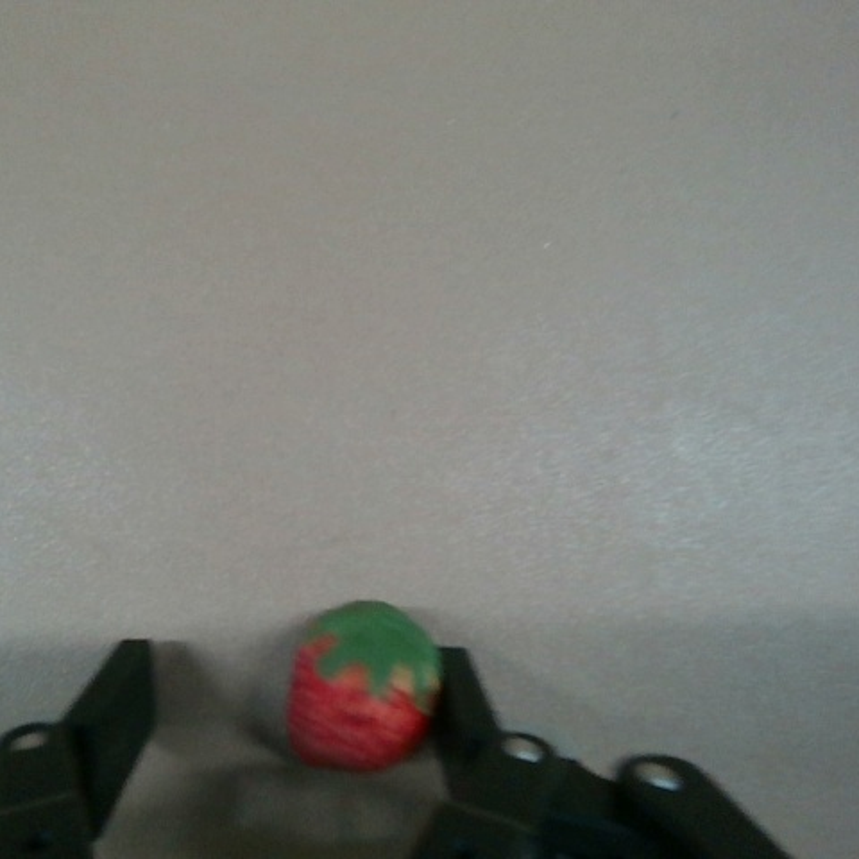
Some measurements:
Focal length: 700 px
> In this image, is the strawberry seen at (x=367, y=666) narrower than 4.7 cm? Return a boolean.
True
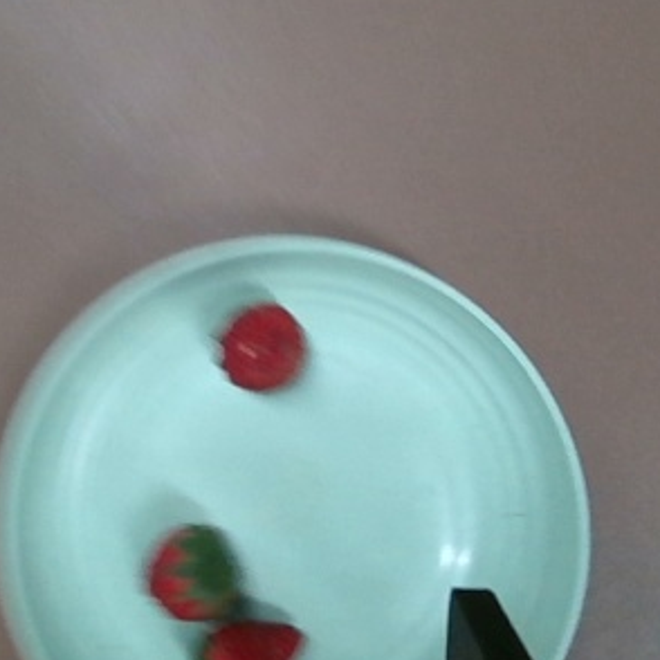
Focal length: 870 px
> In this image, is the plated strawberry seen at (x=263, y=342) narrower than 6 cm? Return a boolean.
True
